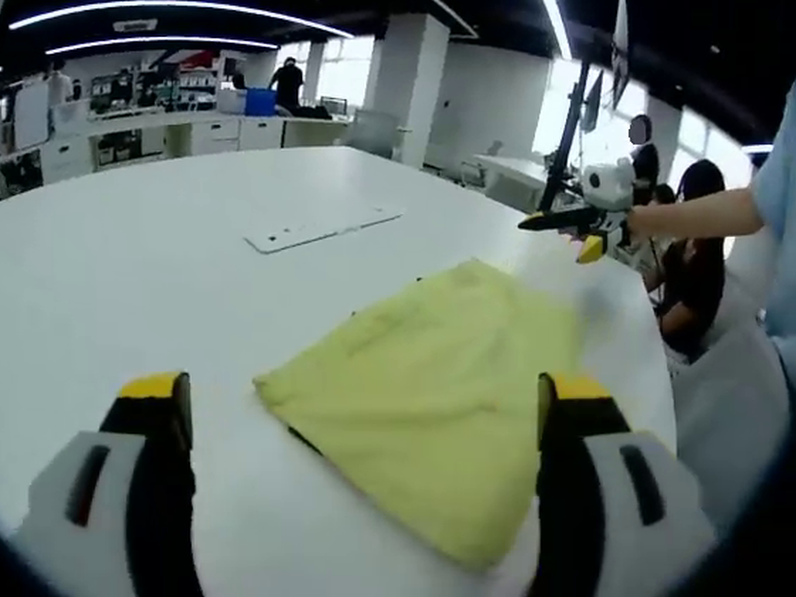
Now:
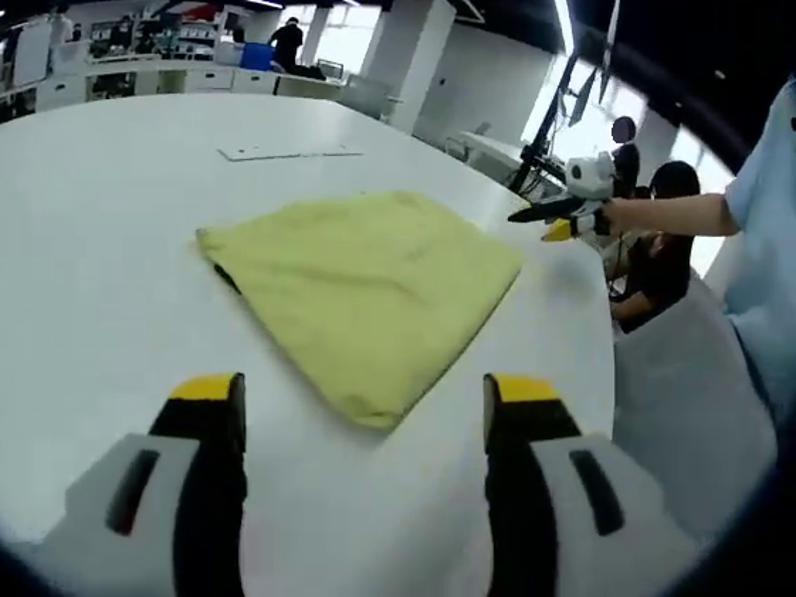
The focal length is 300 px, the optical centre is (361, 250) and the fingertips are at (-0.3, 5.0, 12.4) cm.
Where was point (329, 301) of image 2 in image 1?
[425, 449]
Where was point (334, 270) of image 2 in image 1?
[420, 405]
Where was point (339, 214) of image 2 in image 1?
[403, 321]
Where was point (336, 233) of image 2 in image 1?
[410, 349]
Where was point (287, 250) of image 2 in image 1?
[364, 390]
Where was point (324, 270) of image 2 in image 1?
[410, 408]
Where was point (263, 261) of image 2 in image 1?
[340, 414]
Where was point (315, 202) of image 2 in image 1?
[374, 308]
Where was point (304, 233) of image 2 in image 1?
[372, 359]
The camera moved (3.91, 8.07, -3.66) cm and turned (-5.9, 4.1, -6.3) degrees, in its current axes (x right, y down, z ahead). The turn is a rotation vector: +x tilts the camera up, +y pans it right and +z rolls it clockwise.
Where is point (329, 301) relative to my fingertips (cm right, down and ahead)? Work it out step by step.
In image 1: (425, 449)
Lens distortion: too large to triangulate
Depth by eye ~ 21.5 cm
Right of the camera = (x - centre x) * depth / focal length = (329 - 361) * 21.5 / 300 = -2.3 cm
Down from the camera = (y - centre y) * depth / focal length = (301 - 250) * 21.5 / 300 = 3.7 cm
From the fingertips = (right, down, depth) - fingertips = (-2.3, 3.7, 21.5) - (-0.3, 5.0, 12.4) = (-2.0, -1.3, 9.1) cm
Would the fingertips close on that exact spot? no
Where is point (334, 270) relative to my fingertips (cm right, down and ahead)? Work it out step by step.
In image 1: (420, 405)
Lens distortion: too large to triangulate
Depth by eye ~ 24.6 cm
Right of the camera = (x - centre x) * depth / focal length = (334 - 361) * 24.6 / 300 = -2.2 cm
Down from the camera = (y - centre y) * depth / focal length = (270 - 250) * 24.6 / 300 = 1.6 cm
From the fingertips = (right, down, depth) - fingertips = (-2.2, 1.6, 24.6) - (-0.3, 5.0, 12.4) = (-1.9, -3.4, 12.2) cm
Would the fingertips close on that exact spot? no
